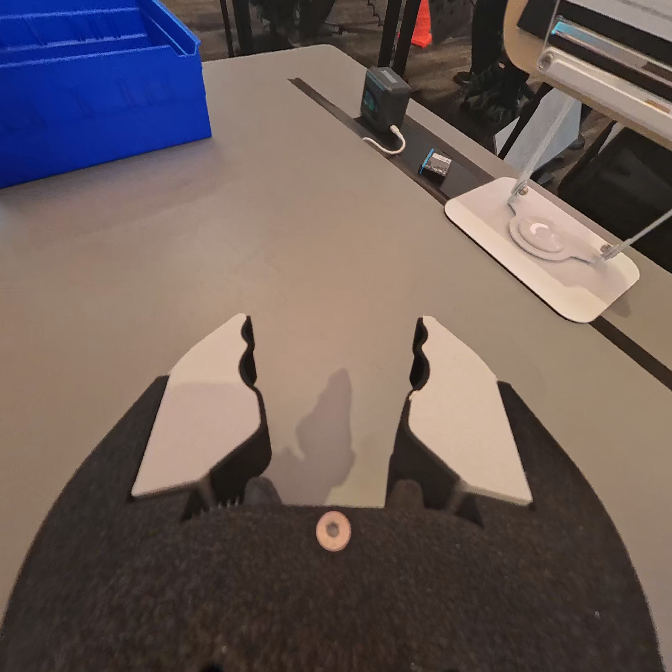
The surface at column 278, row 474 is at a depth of 21.4 centimeters.
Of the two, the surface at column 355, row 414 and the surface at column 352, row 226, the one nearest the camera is the surface at column 355, row 414.
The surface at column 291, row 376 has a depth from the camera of 25.2 centimeters.
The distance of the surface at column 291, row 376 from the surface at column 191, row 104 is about 37.6 centimeters.
